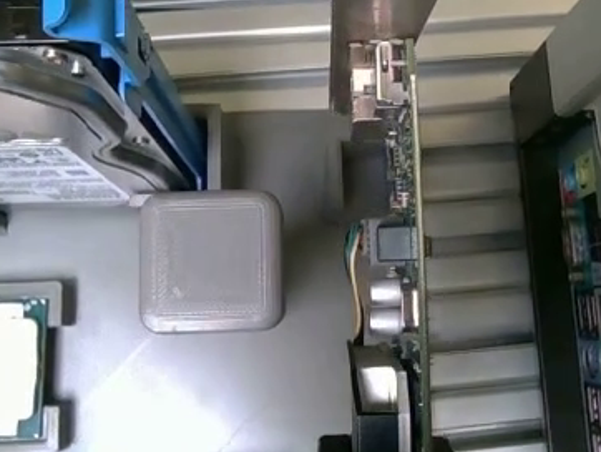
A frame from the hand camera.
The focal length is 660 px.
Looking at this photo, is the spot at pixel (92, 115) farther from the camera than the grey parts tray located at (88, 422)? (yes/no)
No

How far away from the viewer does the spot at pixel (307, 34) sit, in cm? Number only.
29.4

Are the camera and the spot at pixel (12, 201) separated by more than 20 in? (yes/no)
No

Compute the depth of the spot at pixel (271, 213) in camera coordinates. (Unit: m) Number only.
0.133

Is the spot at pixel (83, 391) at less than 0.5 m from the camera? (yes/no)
Yes

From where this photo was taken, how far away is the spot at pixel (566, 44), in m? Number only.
0.216

